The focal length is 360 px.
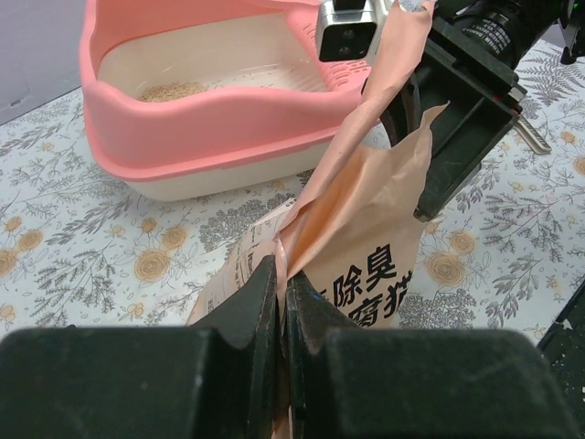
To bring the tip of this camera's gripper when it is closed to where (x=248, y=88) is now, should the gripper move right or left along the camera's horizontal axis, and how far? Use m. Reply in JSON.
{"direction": "left", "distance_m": 0.034}

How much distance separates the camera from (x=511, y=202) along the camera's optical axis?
43.4 centimetres

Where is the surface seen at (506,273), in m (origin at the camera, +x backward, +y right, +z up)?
(-0.386, 0.241, -0.054)

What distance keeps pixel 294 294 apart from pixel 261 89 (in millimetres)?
288

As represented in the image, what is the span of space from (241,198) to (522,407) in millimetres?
431

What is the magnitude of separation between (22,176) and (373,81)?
52.9 centimetres

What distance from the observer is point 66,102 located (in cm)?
56.4

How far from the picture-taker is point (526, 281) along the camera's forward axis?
14.96 inches

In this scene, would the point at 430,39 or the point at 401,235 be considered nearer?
the point at 401,235

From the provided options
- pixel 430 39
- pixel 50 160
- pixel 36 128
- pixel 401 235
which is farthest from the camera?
pixel 36 128

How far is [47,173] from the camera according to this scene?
0.486 m

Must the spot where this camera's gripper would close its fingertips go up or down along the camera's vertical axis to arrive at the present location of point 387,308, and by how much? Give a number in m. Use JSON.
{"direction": "down", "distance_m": 0.027}

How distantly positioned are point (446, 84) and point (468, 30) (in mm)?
47

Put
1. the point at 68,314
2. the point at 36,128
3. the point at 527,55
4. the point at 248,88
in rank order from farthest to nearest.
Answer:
1. the point at 527,55
2. the point at 36,128
3. the point at 68,314
4. the point at 248,88

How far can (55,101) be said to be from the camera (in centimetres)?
56.8

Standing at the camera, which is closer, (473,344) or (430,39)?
(473,344)

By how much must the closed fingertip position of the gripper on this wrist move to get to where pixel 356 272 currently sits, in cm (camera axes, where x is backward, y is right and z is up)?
(-1.0, 3.3, -0.4)

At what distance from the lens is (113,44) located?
484mm

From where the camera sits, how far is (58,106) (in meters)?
0.560

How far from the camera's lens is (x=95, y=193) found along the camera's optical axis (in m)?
0.464

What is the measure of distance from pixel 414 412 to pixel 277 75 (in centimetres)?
60.2

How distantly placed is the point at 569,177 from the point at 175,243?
1.639 ft

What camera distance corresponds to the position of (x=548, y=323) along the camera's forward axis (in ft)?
1.167

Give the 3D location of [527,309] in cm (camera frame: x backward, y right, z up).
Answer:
(-36.4, 24.9, -8.9)

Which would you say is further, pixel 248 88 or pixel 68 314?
pixel 68 314

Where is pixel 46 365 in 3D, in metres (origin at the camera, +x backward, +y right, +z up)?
(-0.032, -0.021, -0.013)

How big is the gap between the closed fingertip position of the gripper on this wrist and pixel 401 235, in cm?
6.1
